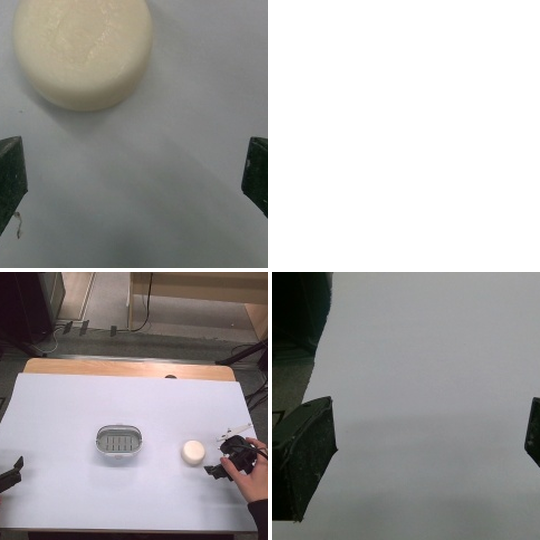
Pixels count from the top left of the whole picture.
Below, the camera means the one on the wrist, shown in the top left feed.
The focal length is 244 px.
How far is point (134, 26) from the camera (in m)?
0.10
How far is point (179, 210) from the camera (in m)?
0.13
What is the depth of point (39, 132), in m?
0.13
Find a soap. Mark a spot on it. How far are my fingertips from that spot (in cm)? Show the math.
Where the fingertips would meet: at (134, 147), depth: about 11.2 cm
Soap: at (84, 49), depth: about 10.3 cm
Forward = object depth - fingertip depth = 10.3 - 11.2 = -0.9 cm
Right of the fingertips: about -2.2 cm
Down from the fingertips: about -4.2 cm
Total distance = sqrt(forward^2 + right^2 + down^2) = sqrt((-0.9)^2 + (-2.2)^2 + (-4.2)^2) = 4.8 cm
